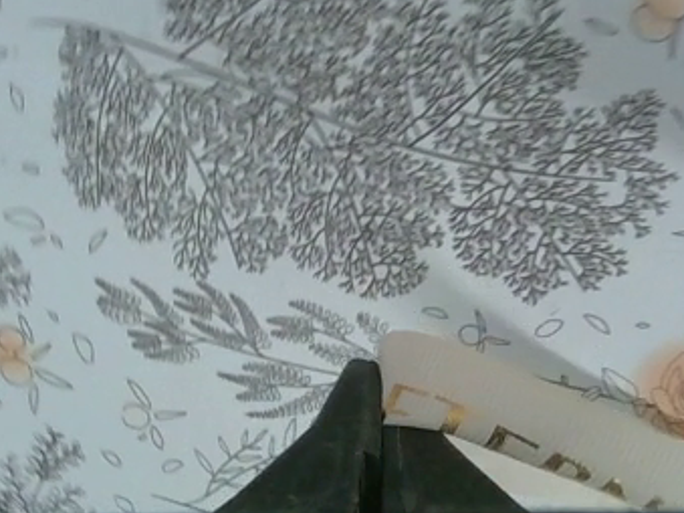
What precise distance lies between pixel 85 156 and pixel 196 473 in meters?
0.094

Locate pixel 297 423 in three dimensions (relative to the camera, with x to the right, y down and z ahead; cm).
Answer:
(-1.2, 4.7, 22.0)

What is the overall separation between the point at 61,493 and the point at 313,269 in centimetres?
10.7

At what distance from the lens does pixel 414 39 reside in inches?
7.55

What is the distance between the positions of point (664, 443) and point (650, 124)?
0.084m

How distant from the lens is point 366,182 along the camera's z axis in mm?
202

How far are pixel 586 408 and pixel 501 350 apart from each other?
0.028 meters

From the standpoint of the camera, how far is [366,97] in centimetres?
19.7

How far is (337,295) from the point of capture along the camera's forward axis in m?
0.210

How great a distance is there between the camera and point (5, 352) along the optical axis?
230 millimetres

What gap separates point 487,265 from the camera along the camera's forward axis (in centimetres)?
20.2

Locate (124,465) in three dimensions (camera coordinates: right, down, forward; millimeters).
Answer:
(-64, 61, 232)

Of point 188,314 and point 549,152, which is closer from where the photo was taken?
point 549,152

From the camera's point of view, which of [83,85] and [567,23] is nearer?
[567,23]

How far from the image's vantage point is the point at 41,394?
231 mm

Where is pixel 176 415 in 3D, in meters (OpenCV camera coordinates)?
(-0.047, 0.045, 0.226)

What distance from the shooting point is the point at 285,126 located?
0.202 m

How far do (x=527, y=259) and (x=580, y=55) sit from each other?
51 millimetres

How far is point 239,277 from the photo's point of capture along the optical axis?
0.700 ft

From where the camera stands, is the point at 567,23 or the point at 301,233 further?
the point at 301,233

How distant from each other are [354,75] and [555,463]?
116 millimetres
